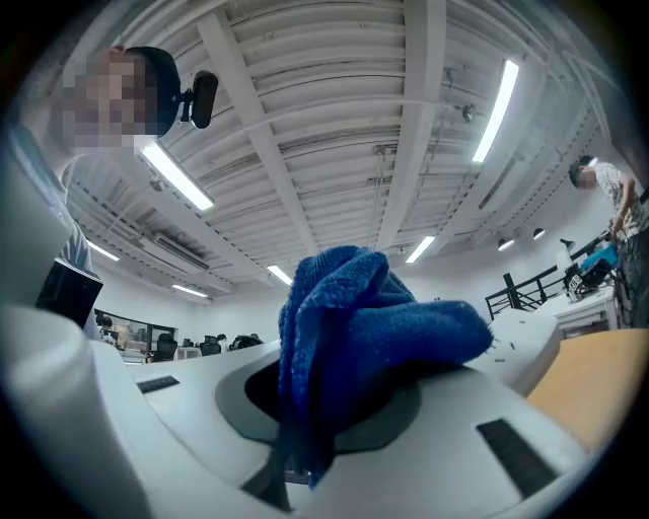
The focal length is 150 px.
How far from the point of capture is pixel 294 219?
2197mm

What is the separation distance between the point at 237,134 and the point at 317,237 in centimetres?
220.4

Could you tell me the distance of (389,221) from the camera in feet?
7.948

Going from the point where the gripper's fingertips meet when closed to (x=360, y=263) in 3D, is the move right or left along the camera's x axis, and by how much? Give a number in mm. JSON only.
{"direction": "right", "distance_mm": 27}

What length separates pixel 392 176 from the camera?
187.2cm

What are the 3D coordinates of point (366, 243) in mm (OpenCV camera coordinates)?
(982, -327, 3423)

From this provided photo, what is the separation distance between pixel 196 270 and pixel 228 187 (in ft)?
8.337

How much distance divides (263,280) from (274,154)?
10.545 ft

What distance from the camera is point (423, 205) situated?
8.046 feet

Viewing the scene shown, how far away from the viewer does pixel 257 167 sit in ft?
5.218

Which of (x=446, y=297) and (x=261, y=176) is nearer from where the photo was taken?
(x=261, y=176)

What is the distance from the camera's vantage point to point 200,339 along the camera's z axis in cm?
375.0

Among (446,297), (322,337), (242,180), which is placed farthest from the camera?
(446,297)

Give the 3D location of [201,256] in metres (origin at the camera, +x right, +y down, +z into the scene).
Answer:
(-2.781, -0.025, 2.948)

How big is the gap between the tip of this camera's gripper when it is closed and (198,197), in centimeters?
173.2

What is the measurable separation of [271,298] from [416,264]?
4022mm

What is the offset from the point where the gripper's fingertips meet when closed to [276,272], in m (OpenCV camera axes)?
(-0.916, 0.223, 2.804)

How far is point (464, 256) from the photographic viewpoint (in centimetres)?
333.7

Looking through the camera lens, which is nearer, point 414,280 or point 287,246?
point 287,246

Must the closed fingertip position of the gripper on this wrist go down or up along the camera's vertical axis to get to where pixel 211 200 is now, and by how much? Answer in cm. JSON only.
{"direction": "up", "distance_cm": 62.8}

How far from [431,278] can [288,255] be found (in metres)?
3.649

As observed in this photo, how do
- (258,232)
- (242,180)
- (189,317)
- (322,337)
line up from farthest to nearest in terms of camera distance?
(189,317), (258,232), (242,180), (322,337)

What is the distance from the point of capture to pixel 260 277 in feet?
12.257

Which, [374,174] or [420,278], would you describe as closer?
[374,174]

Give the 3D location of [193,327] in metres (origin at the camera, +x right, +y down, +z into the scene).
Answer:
(-4.323, 2.321, 3.909)

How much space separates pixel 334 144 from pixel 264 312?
4.024m

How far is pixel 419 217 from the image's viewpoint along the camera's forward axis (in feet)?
9.024
